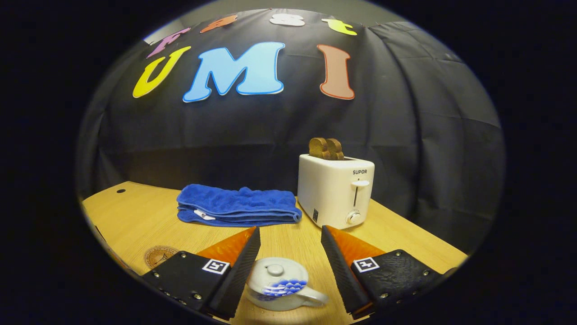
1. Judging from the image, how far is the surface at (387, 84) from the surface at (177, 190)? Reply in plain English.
My estimate is 100.8 centimetres.
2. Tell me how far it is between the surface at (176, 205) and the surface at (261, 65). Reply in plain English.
About 57.8 centimetres.
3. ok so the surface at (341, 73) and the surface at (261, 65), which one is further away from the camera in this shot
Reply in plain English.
The surface at (341, 73) lies farther out.
